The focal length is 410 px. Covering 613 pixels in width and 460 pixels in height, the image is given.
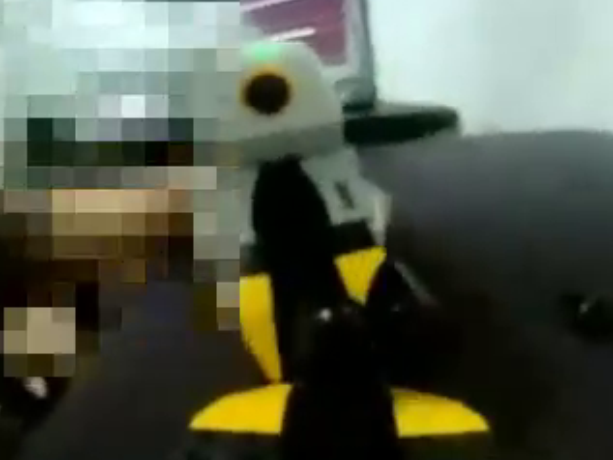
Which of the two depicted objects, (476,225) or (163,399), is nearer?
(163,399)

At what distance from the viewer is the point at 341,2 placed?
0.631 meters

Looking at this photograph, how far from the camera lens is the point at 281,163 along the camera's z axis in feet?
0.749

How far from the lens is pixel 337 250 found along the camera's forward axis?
7.08 inches

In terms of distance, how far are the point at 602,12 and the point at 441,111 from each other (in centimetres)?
71.8

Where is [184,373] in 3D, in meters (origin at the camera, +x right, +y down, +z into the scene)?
(-0.055, 0.065, 0.171)

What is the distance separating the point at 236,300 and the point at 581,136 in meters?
0.670

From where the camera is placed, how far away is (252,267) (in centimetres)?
17.7

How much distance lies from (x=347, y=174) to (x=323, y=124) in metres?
0.030

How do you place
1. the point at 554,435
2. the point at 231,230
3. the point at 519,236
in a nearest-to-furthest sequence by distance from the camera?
the point at 554,435 < the point at 231,230 < the point at 519,236

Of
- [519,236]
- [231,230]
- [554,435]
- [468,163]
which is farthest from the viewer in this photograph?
[468,163]

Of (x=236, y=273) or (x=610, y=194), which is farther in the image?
(x=610, y=194)

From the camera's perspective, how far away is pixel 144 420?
0.465 ft

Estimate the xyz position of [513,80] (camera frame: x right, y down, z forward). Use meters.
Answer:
(0.495, -0.358, 0.846)

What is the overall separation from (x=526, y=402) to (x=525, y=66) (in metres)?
0.897

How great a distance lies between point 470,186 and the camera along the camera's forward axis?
0.377 meters

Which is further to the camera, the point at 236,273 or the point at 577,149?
the point at 577,149

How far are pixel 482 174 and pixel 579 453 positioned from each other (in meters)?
0.365

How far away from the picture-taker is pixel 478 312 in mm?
177

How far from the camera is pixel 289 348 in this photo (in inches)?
5.96

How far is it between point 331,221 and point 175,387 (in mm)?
106

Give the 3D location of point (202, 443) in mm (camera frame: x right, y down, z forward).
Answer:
(-24, 48, 80)

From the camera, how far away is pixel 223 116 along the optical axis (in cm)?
20.6
